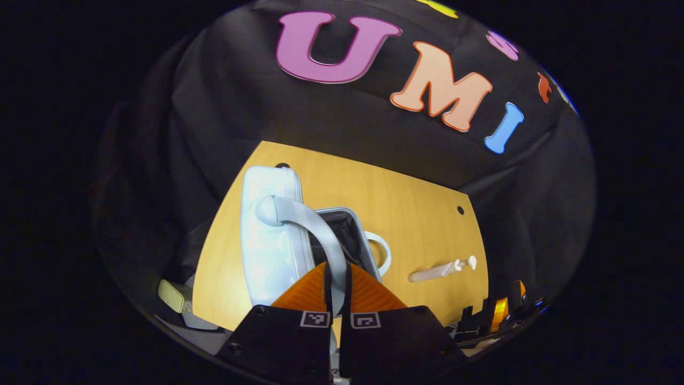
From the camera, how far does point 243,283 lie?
0.34 m

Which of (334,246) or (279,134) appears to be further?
(279,134)

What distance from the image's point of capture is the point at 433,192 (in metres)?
0.75

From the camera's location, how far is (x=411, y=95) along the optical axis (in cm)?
38.9

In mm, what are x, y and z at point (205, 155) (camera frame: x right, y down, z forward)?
(-647, -220, 596)

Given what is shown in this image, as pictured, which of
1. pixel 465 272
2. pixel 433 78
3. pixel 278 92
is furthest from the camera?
pixel 465 272

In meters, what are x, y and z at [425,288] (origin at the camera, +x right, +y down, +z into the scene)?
(0.282, 0.353, 0.453)

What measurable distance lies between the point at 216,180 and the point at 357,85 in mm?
860

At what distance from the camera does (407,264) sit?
1.654 ft

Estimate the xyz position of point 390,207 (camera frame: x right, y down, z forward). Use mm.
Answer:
(185, 45, 630)

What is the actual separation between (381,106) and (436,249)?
61.8cm

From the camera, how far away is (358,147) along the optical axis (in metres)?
0.62

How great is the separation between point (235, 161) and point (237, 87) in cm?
42.7

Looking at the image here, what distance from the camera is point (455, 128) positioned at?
0.47m

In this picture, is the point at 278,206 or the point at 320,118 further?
the point at 320,118

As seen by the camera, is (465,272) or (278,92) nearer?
(278,92)

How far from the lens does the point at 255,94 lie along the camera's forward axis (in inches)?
16.11

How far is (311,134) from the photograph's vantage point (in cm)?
58.3

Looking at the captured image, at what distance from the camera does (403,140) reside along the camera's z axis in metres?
0.56

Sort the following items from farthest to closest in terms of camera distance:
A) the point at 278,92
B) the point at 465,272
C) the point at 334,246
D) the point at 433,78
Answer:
the point at 465,272, the point at 278,92, the point at 433,78, the point at 334,246

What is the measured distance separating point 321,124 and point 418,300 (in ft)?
2.46

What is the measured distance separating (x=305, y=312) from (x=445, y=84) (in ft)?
1.96

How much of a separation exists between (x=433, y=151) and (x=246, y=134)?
75.2 cm
